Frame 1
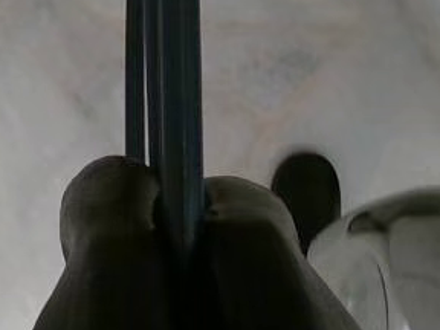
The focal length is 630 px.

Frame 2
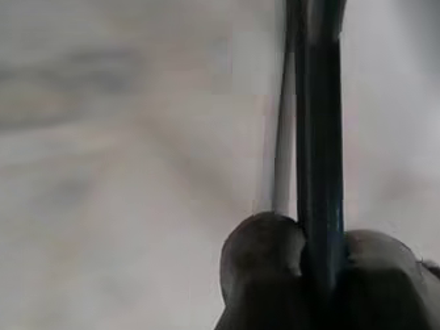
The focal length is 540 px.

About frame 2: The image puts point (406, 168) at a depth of 60.1 centimetres.
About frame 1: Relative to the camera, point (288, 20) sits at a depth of 63.8 centimetres.
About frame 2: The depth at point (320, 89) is 8.4 centimetres.
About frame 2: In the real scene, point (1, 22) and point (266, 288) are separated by 80.9 centimetres, point to point.
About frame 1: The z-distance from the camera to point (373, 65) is 64.5 centimetres.
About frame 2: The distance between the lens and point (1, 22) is 79.0 centimetres.
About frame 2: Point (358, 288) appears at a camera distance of 6.9 centimetres.
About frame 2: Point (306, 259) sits 7.9 centimetres from the camera.
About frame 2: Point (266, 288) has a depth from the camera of 7.0 centimetres.
